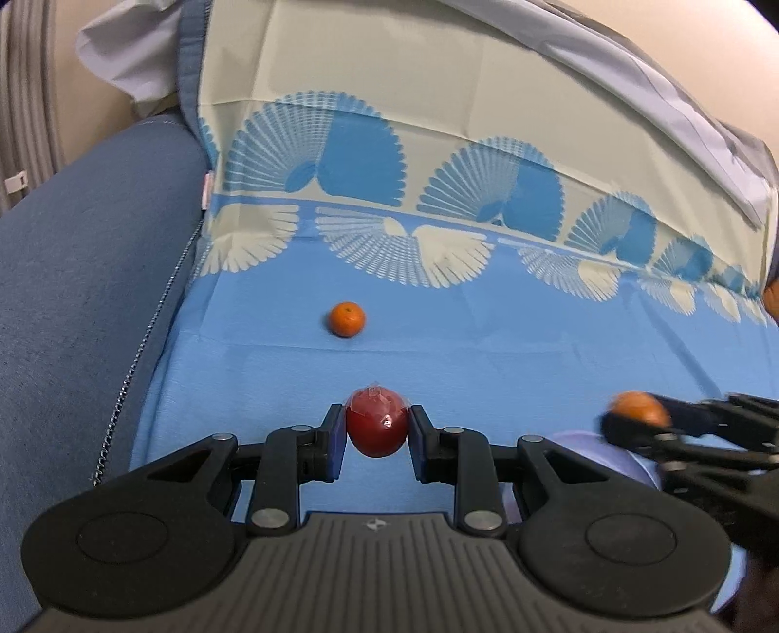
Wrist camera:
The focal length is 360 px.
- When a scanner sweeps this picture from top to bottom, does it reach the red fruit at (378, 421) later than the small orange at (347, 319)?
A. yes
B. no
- A.
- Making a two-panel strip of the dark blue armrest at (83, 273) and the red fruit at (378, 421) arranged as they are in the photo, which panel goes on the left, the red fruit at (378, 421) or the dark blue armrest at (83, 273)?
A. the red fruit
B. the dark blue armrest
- B.
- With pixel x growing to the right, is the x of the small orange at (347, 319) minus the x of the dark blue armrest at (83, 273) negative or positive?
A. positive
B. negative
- A.
